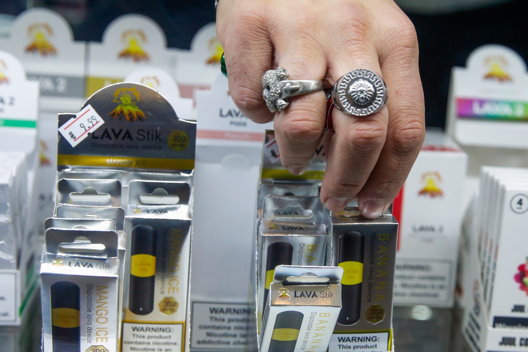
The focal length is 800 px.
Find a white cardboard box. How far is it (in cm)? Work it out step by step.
Position in the image: (430, 224)
Endpoints: (420, 304), (441, 134)
Apparent span = sqrt((441 - 420)**2 + (304 - 134)**2) = 171 px
Real span ~ 10.4 cm
Distance = focal length * real span / apparent span = 800 * 10.4 / 171 = 48.7 cm
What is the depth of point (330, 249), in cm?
36.4
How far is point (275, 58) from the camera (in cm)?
33.1
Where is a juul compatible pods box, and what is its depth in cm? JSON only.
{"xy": [512, 335], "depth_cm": 42.4}
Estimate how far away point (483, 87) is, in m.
0.53
